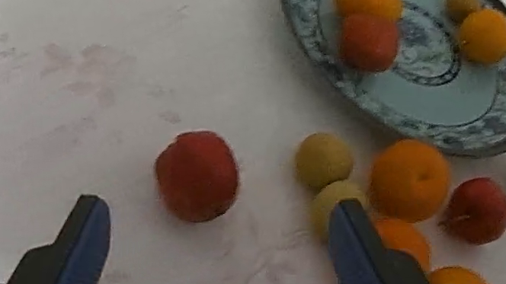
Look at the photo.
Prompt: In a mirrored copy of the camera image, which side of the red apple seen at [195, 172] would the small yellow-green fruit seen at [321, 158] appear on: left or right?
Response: left

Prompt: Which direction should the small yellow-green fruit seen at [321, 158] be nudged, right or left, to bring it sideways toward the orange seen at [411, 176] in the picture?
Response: right

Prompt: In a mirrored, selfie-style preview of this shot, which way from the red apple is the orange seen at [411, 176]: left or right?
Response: left

